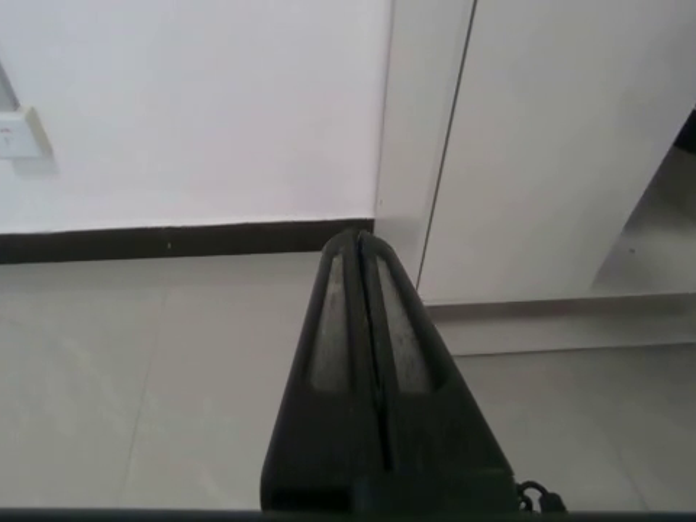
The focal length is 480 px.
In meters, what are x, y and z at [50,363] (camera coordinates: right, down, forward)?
(-0.405, 0.138, 0.598)

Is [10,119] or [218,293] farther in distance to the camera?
[218,293]

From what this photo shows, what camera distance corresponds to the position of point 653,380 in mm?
655

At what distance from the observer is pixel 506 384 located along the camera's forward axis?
0.631 metres

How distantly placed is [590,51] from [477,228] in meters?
0.181

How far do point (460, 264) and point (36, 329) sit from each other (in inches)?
23.07

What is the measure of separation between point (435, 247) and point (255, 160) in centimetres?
30.3

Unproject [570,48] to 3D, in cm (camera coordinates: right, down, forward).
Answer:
(17.4, -16.8, 37.7)

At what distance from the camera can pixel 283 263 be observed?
0.742m

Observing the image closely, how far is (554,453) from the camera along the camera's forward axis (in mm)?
570

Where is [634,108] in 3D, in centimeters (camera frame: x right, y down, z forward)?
(25.1, -13.5, 42.3)

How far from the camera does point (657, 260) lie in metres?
0.638

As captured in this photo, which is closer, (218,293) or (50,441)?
(50,441)

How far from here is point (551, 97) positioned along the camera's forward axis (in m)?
0.403

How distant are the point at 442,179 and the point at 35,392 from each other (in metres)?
0.565

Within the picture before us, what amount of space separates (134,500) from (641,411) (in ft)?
2.080

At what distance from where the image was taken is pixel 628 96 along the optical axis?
415 millimetres

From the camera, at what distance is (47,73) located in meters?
0.545

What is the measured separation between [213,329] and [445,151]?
41.1cm

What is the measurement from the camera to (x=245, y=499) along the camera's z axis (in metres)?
0.498
